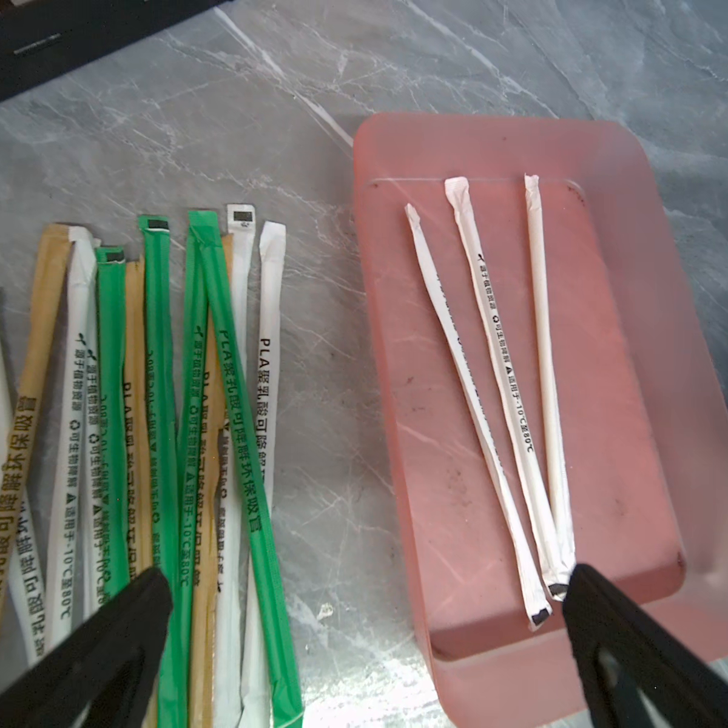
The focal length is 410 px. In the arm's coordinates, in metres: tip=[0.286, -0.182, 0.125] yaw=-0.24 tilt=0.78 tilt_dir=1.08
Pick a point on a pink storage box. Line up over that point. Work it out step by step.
Pink storage box: pixel (620, 377)
Where the gripper would land: (318, 534)
Error right in the picture ≈ 0.187 m
Error up in the picture ≈ 0.082 m
Picture right, in the arm's axes = (cos(yaw), sin(yaw)) = (cos(-0.24), sin(-0.24)) = (0.971, -0.238)
Picture up, in the arm's axes = (-sin(yaw), cos(yaw)) = (0.238, 0.971)
Move = error right × picture right + error up × picture up = 0.187 × (0.971, -0.238) + 0.082 × (0.238, 0.971) = (0.201, 0.035) m
Goal = tip + move = (0.286, -0.182) + (0.201, 0.035) = (0.487, -0.147) m
Length of the move = √(0.201² + 0.035²) = 0.204 m
Lined up to begin with (within 0.02 m)? 0.204 ≥ 0.02, so no
